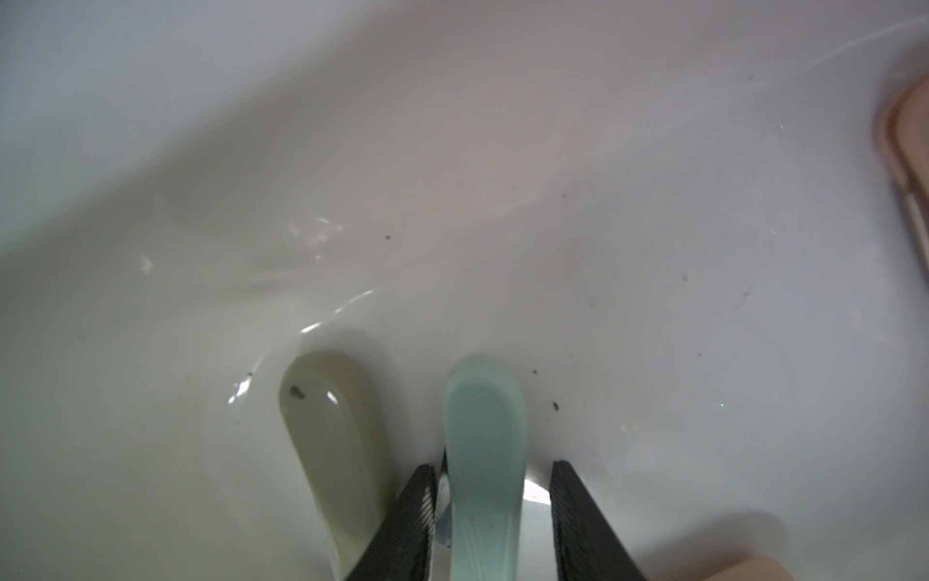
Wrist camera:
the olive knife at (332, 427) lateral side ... left
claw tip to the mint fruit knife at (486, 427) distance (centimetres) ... 2.4
